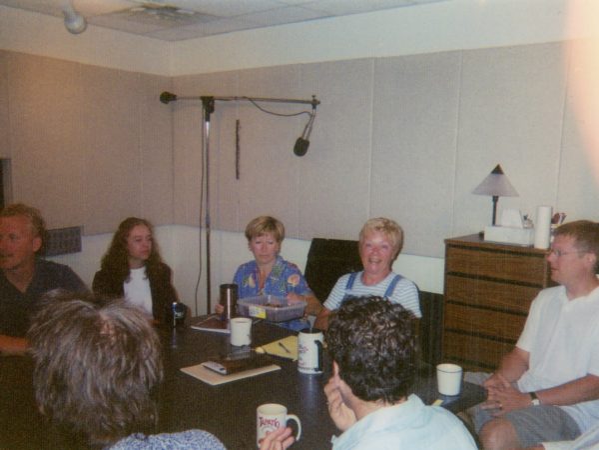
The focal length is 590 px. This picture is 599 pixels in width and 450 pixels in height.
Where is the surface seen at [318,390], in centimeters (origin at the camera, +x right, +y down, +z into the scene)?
(6, 54, 192)

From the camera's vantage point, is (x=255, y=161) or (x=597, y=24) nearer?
(x=597, y=24)

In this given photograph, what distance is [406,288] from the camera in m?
2.82

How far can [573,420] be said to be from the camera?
229 centimetres

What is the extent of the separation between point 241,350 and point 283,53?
2.92 m

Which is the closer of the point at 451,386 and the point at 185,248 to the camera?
the point at 451,386

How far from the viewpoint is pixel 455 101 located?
3725mm

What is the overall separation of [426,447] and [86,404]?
0.71 m

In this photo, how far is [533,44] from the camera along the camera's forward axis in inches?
135

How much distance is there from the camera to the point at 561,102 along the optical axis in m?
3.36

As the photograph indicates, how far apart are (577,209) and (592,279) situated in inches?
39.9

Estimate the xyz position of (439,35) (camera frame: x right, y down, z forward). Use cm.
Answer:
(90, -121, 376)

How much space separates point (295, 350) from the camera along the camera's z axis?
2.29 meters

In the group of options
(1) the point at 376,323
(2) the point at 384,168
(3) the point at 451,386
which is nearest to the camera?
(1) the point at 376,323

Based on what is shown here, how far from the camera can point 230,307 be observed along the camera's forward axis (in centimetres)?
274

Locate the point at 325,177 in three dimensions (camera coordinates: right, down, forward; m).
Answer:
(0.20, -0.36, 4.41)

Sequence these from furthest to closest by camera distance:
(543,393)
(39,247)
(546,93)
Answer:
(546,93) > (39,247) > (543,393)

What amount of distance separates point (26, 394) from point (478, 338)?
237cm

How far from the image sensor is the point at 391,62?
13.1 feet

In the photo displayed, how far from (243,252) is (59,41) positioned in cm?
218

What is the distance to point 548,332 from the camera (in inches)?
97.8

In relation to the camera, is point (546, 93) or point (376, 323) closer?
point (376, 323)

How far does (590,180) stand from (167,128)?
11.7 ft
